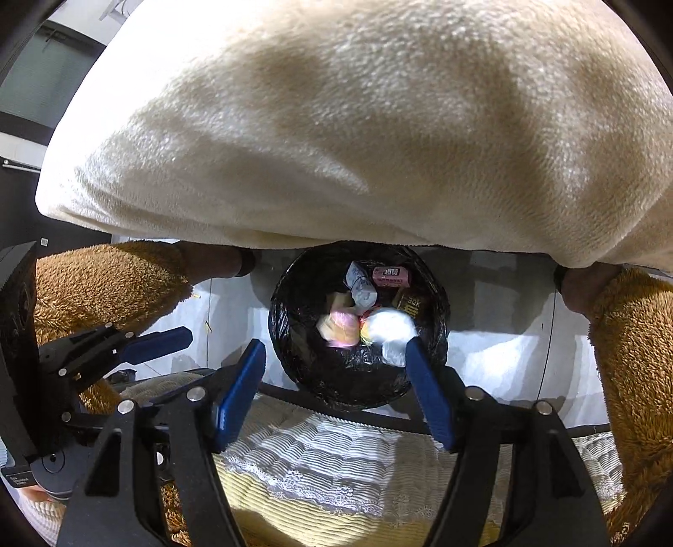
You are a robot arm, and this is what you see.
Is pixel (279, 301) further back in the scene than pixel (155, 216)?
Yes
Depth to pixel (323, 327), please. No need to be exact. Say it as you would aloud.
Forty-five centimetres
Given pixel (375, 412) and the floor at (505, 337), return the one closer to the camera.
The floor at (505, 337)
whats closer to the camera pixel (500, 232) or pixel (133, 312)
Pixel (500, 232)
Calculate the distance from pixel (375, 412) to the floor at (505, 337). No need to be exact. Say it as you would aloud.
Twenty-eight centimetres
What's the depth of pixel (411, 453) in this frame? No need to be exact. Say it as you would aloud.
Twenty-eight centimetres
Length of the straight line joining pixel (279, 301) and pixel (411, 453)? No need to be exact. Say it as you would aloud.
Twenty-eight centimetres
